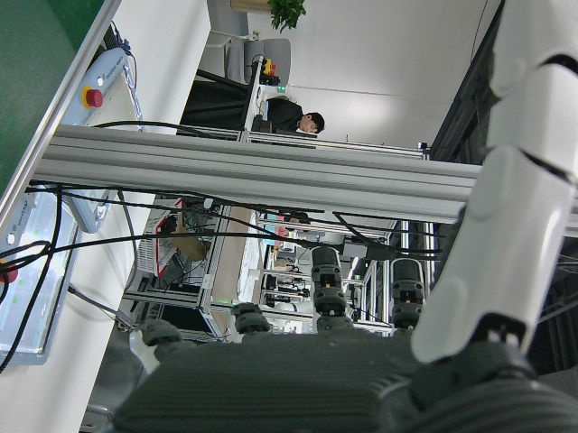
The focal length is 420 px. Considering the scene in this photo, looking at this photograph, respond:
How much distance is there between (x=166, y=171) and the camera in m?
0.443

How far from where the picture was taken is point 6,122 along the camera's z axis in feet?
0.855

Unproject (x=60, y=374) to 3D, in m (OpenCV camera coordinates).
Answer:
(-0.452, 0.307, 0.823)

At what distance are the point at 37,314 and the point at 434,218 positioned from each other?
65.3 centimetres

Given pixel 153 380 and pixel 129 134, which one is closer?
pixel 153 380

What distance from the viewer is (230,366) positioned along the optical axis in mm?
89

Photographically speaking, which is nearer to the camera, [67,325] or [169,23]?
[67,325]

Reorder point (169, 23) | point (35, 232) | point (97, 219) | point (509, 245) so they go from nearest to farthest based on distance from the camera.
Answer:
point (509, 245) < point (35, 232) < point (97, 219) < point (169, 23)

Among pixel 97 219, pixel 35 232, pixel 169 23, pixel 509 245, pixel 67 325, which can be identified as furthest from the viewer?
pixel 169 23

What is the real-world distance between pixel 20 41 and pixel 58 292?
1.952 ft

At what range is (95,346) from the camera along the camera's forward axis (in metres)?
0.963

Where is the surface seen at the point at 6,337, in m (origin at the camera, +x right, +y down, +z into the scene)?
(-0.419, 0.175, 0.615)

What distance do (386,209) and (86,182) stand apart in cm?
32.7

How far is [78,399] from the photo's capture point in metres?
0.903

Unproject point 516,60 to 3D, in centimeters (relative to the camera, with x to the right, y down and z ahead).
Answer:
(4.9, -3.4, 9.1)

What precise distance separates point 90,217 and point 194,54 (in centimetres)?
93.8

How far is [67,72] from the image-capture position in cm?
31.7

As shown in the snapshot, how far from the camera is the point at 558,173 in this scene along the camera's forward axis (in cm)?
7.7

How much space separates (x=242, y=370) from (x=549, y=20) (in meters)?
0.098

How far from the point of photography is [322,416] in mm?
75

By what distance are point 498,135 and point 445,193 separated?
373mm

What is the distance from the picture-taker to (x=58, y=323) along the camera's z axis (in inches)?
29.74

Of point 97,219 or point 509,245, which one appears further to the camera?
point 97,219
